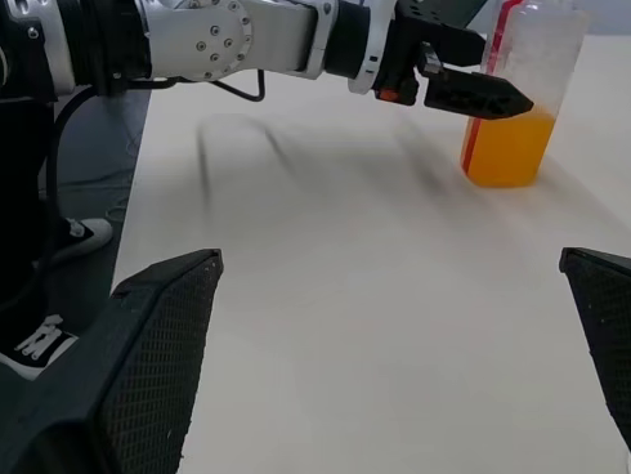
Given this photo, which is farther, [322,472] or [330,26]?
[330,26]

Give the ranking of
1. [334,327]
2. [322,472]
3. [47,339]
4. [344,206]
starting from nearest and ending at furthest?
[322,472]
[334,327]
[344,206]
[47,339]

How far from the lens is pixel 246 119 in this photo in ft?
1.454

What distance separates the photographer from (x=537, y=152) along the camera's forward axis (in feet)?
1.206

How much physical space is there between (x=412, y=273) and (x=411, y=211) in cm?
6.2

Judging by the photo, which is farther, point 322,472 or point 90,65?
point 90,65

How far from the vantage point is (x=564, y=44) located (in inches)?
12.66

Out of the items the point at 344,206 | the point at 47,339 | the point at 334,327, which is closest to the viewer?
the point at 334,327

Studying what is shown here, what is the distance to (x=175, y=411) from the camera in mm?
79

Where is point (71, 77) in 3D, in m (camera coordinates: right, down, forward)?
(-0.138, -0.091, 0.291)

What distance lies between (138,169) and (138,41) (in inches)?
4.26

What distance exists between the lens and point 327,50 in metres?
0.336

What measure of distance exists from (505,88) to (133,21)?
234mm

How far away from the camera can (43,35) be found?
271 millimetres

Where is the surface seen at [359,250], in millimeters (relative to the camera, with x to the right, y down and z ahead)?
(28, 8, 318)

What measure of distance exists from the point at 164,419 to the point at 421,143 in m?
0.385

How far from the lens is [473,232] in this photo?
1.103ft

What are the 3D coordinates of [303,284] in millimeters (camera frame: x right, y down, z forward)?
(-7, 27, 294)

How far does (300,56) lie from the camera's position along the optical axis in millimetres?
337

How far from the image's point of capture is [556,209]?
0.364 m

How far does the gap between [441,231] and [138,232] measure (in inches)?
7.60

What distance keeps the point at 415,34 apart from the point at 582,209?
0.585ft

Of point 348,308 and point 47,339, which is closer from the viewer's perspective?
point 348,308
